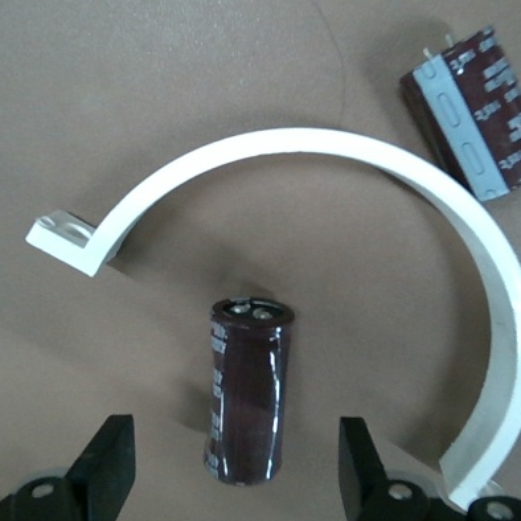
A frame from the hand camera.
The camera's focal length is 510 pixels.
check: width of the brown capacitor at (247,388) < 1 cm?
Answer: No.
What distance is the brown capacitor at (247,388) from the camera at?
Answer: ~16.7 cm.
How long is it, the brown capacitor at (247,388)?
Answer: ~6.5 cm.
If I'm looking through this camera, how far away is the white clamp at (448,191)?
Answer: ~16.0 cm.
